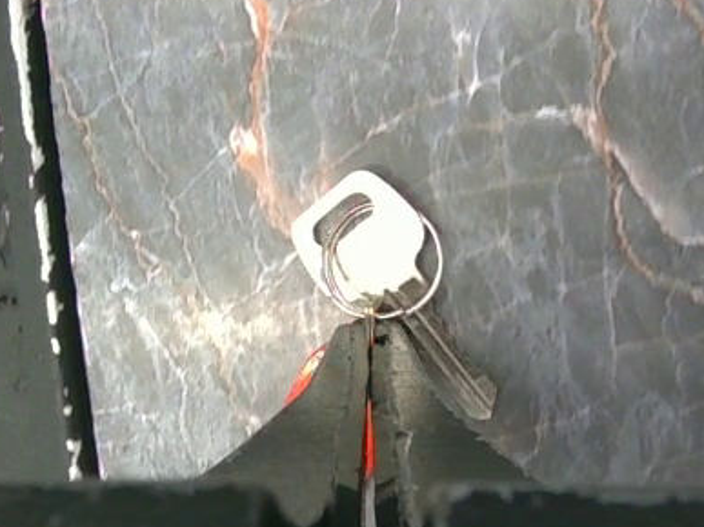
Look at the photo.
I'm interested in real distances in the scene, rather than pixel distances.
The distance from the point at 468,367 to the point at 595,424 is 0.03 meters.
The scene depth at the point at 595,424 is 0.15 meters.
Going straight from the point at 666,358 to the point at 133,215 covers 0.11 meters.
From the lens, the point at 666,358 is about 0.14 meters away.
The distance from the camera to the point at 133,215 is 0.17 meters.
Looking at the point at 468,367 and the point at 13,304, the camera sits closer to the point at 468,367.
